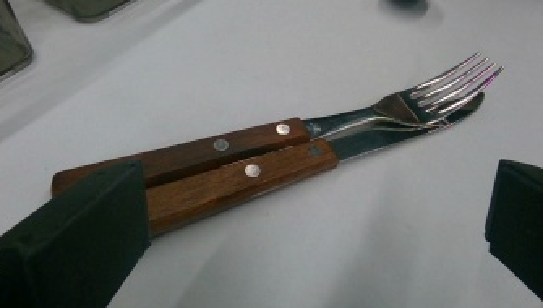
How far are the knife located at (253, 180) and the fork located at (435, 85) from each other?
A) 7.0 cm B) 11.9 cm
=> B
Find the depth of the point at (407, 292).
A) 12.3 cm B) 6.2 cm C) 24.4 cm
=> A
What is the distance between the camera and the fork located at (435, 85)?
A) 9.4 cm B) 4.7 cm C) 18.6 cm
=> C
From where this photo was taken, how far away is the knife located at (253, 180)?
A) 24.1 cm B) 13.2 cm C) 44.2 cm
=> B
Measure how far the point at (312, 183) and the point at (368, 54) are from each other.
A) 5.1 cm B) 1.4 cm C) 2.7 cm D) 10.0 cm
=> D
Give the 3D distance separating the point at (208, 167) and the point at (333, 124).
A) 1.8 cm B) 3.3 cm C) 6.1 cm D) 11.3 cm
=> C
